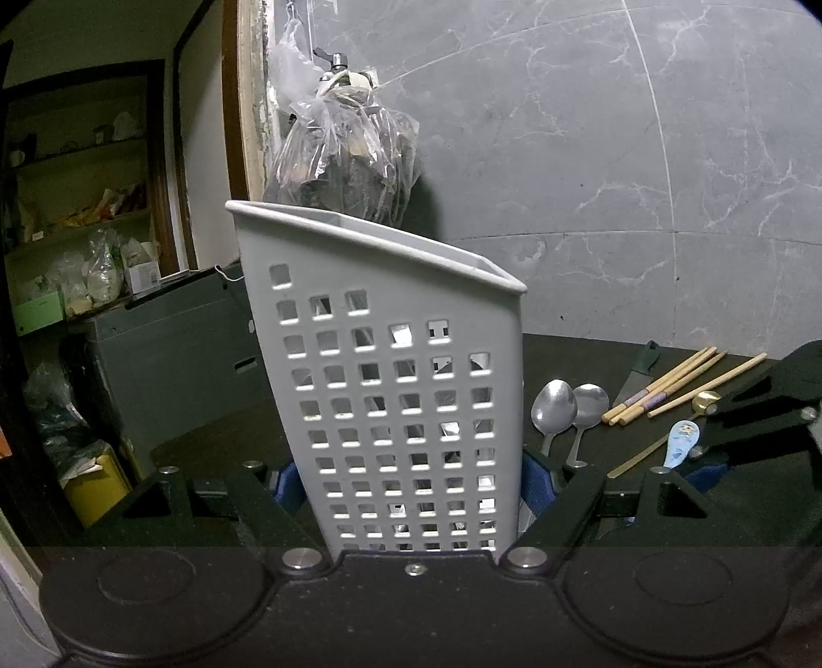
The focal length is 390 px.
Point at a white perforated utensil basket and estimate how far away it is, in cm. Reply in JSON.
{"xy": [400, 389], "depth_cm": 9.9}
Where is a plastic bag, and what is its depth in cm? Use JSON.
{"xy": [343, 154], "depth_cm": 40.8}
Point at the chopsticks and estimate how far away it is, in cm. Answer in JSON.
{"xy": [669, 389], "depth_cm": 29.5}
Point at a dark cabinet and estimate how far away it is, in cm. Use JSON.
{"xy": [169, 360], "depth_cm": 84.0}
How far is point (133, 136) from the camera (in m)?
1.21
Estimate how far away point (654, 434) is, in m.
0.24
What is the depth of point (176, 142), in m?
1.29
